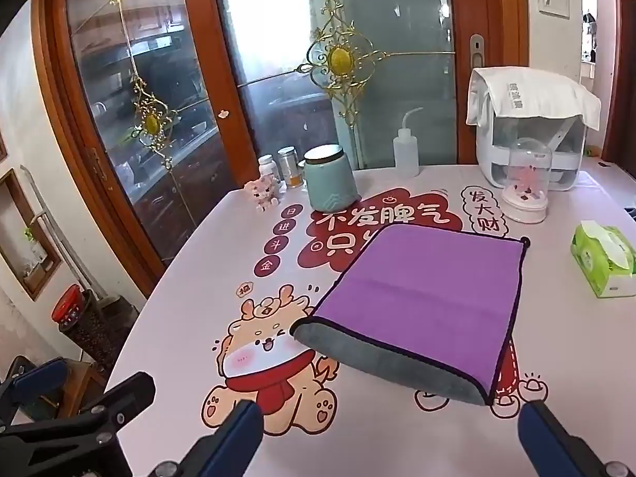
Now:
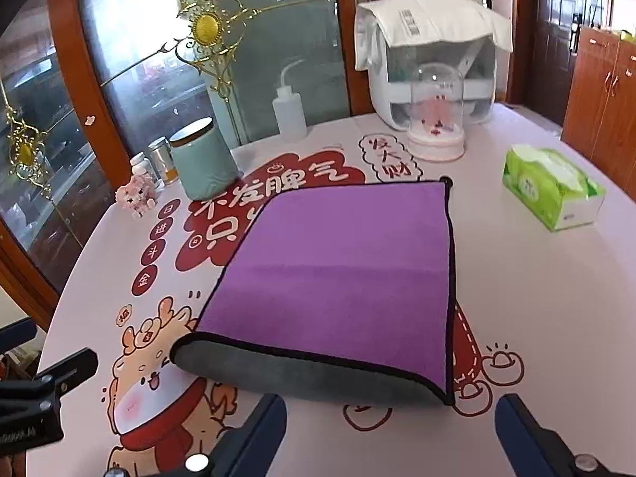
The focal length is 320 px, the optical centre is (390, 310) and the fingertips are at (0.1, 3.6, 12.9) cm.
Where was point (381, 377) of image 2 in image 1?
[448, 375]
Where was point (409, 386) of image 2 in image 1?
[465, 385]
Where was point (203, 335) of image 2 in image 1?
[321, 320]
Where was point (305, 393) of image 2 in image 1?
[390, 377]
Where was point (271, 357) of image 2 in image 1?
[372, 346]
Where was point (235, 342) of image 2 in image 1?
[346, 330]
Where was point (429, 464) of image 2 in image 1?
[466, 443]
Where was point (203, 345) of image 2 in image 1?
[319, 327]
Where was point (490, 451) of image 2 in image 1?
[513, 446]
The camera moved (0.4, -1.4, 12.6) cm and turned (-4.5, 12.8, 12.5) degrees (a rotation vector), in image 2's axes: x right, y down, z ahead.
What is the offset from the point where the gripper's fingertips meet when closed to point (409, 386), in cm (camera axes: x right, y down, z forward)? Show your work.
Same point in image 1: (465, 385)
Lens distortion: small
Without the rotation = (465, 385) rotated by (4.5, -12.8, -12.5) degrees = (403, 348)
Shift in y = 348 - 386 = -38 px
Pixels from centre = 348 - 310 = 38 px
Depth = (focal length * move down - pixels from centre * move ahead) / shift = (320 * (-1.4) - 38 * 12.6) / (-38) = (-448 - 478.8) / (-38) = -926.8 / (-38) = 24.4 cm
Right of the camera = (x - centre x) * depth / focal length = (409 - 390) * 24.4 / 320 = 1.4 cm
Down from the camera = (y - centre y) * depth / focal length = (386 - 310) * 24.4 / 320 = 5.8 cm
From the fingertips = (right, down, depth) - fingertips = (1.4, 5.8, 24.4) - (0.1, 3.6, 12.9) = (1.3, 2.2, 11.5) cm
Between the fingers? no
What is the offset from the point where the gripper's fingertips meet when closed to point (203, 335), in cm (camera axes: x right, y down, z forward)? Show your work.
Same point in image 1: (321, 320)
Lens distortion: too large to triangulate
Depth by eye ≈ 29.3 cm
Right of the camera ≈ -19.6 cm
Down from the camera ≈ 2.6 cm
From the fingertips = (right, down, depth) - fingertips = (-19.6, 2.6, 29.3) - (0.1, 3.6, 12.9) = (-19.7, -1.0, 16.4) cm
Between the fingers? no
